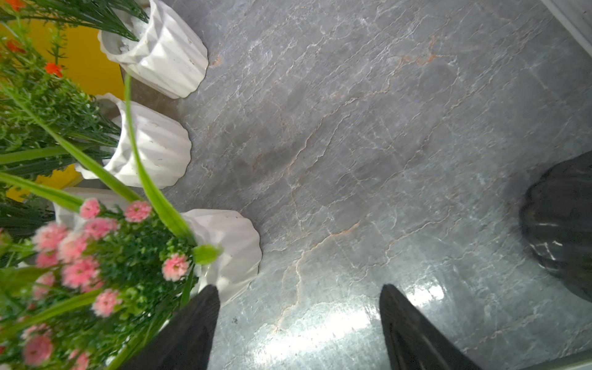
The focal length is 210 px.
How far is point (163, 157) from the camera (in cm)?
23.8
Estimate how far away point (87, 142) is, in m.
0.198
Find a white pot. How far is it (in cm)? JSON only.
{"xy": [165, 62], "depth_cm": 23.7}
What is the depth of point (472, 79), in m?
0.194
